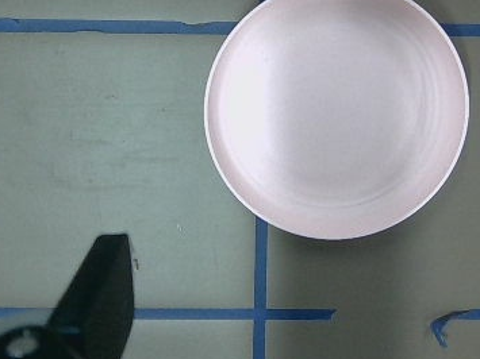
In the gripper's forward direction, the gap from the tips to the plate near (337, 97) measures 33.2 centimeters.
